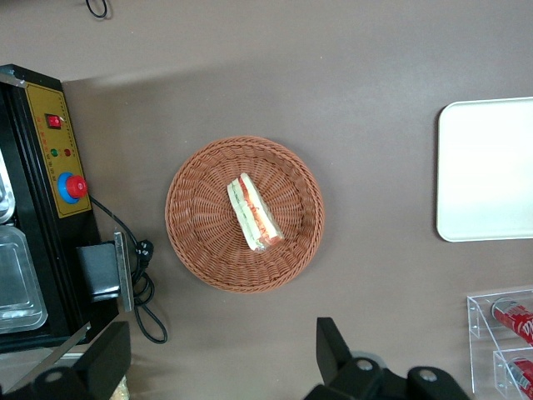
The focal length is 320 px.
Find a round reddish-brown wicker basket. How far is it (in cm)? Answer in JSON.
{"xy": [200, 217], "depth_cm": 63.3}
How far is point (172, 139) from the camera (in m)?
0.626
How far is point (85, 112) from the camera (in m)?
0.625
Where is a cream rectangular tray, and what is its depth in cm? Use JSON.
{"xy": [490, 167], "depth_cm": 60.6}
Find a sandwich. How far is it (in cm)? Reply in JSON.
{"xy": [254, 215], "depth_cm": 54.2}
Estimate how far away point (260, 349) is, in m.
0.685
